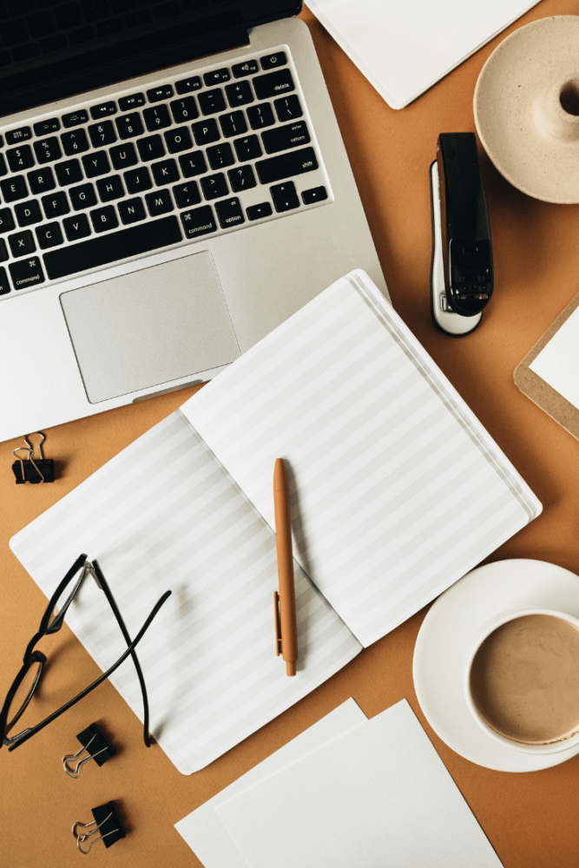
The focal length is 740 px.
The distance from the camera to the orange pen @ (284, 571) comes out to 18.9 inches.
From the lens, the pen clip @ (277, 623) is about 19.0 inches away.
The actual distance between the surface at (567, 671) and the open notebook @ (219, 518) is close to 9.5 inches.
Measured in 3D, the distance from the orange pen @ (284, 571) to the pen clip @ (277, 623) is 1.4 inches.
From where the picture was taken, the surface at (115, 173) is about 19.7 inches away.
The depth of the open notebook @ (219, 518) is 19.4 inches.
